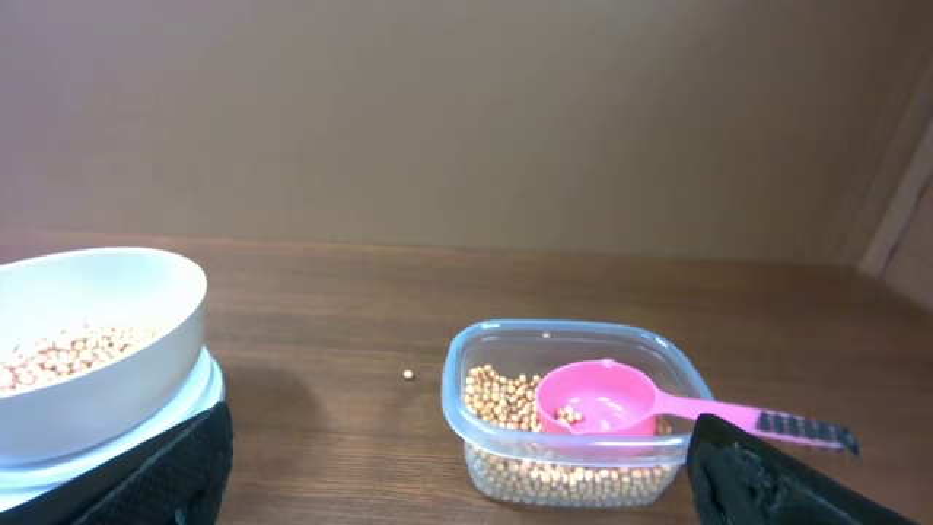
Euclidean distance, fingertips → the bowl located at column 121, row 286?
14.2 inches.

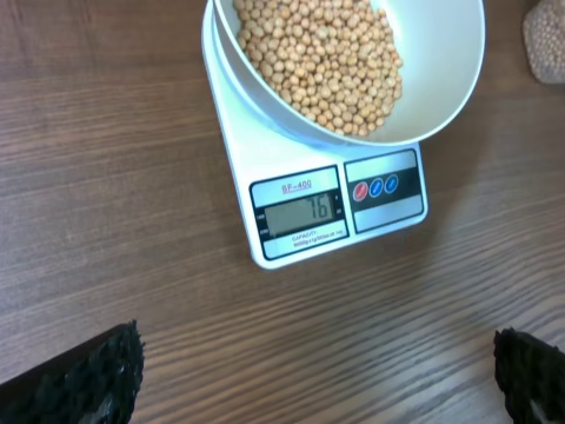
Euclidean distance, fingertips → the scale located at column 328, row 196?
7.4 inches.

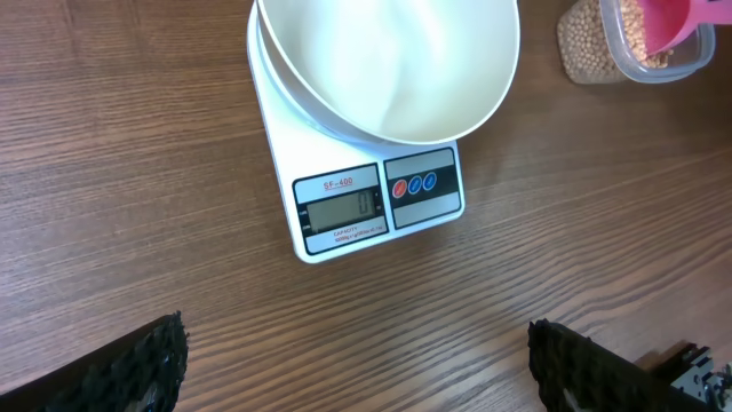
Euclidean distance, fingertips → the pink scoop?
16.6 inches.

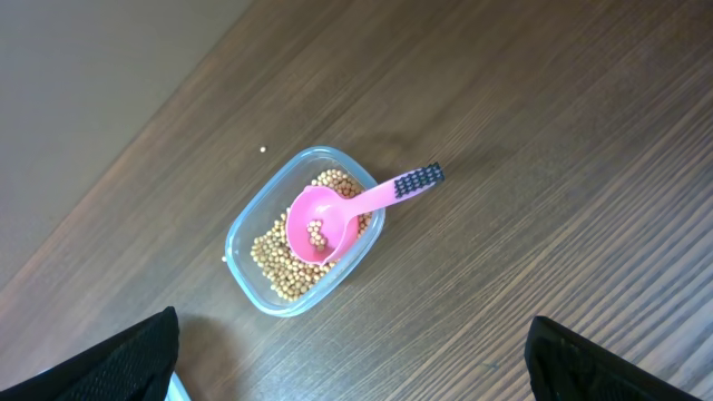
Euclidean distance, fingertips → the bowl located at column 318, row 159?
11.0 inches.

